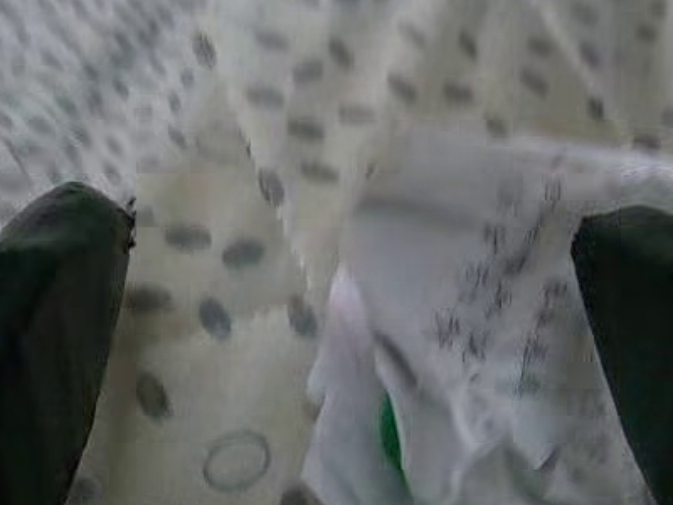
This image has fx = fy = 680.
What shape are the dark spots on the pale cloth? Oval
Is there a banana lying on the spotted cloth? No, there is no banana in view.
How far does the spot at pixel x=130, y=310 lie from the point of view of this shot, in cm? 11.7 cm.
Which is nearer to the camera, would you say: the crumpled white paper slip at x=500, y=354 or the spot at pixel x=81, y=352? The spot at pixel x=81, y=352.
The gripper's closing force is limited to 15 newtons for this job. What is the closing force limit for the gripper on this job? The closing force limit is 15 newtons.
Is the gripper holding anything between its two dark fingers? The gripper doesn't appear to be holding anything, as its fingers are wide open.
